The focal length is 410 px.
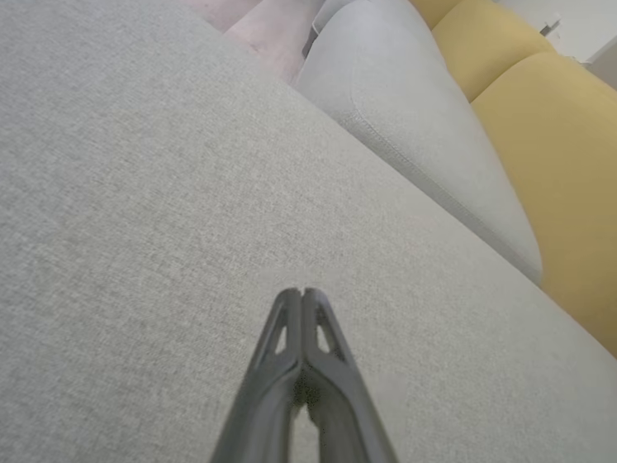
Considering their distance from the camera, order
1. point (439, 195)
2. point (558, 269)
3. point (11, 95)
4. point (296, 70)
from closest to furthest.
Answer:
point (11, 95) < point (439, 195) < point (558, 269) < point (296, 70)

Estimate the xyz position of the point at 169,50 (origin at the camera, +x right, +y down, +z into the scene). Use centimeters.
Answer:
(-10.1, -13.2, 30.0)

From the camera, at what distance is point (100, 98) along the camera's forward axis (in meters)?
0.218

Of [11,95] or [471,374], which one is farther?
[471,374]

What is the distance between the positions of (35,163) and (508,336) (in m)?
0.361

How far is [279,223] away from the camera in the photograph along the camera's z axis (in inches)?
9.61

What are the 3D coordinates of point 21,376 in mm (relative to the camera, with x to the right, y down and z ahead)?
(-94, 47, 123)

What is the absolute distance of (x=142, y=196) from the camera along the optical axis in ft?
0.636

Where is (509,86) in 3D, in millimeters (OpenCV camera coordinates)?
(721, -521, 1494)

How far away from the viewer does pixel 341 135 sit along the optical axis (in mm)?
414

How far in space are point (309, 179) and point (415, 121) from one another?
498 millimetres

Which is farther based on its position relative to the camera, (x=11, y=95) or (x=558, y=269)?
(x=558, y=269)

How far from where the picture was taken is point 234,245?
210 millimetres

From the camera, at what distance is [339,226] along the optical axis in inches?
11.13

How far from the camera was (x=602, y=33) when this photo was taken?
1776mm

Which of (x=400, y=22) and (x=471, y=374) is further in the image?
(x=400, y=22)

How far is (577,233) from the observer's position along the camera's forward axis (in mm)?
867

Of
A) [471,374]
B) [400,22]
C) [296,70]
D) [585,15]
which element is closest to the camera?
[471,374]

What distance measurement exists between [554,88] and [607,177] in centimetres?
50.4

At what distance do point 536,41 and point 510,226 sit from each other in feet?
3.944

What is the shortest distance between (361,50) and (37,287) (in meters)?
0.894

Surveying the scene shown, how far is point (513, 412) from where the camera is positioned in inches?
10.99

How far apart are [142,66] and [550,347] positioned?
0.434 m
